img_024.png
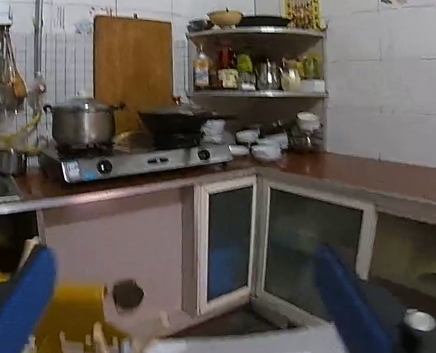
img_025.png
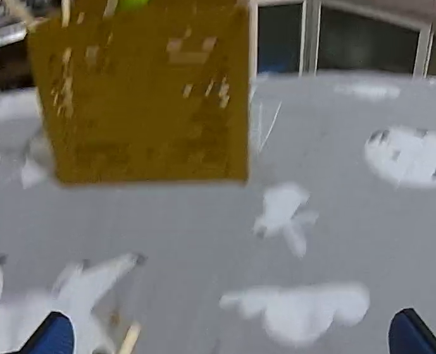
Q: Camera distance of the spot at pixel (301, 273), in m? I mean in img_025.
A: 0.22 metres
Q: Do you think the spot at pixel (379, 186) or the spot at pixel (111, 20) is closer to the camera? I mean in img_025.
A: the spot at pixel (111, 20)
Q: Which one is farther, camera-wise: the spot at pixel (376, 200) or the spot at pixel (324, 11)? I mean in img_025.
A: the spot at pixel (324, 11)
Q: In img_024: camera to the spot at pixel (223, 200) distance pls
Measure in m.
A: 1.48 metres
